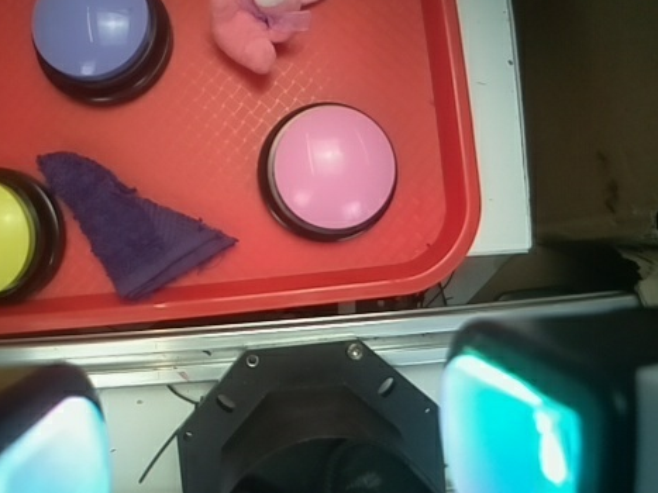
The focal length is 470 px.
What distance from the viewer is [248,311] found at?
0.947 ft

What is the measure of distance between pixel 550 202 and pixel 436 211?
79mm

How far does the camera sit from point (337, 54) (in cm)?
29.8

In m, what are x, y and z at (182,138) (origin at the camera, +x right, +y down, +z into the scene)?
(-0.092, -0.068, 0.284)

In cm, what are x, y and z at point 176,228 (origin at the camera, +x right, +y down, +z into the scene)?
(-9.3, -1.1, 27.8)

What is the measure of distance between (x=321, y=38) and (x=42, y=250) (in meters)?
0.219

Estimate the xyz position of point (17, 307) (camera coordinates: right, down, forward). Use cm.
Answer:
(-19.6, 4.0, 27.1)

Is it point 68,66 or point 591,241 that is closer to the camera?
point 68,66

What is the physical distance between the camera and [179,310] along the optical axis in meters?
0.277

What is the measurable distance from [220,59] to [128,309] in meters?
0.168

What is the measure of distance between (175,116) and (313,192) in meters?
0.104

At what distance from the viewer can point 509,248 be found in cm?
31.5

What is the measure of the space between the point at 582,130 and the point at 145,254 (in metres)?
0.295

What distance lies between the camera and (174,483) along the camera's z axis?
0.932 ft

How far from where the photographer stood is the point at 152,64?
0.268 meters

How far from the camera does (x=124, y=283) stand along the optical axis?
274mm

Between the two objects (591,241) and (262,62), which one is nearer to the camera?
(262,62)

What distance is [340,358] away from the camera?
0.896 feet

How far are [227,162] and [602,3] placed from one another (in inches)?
10.11

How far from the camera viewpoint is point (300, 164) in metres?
0.261
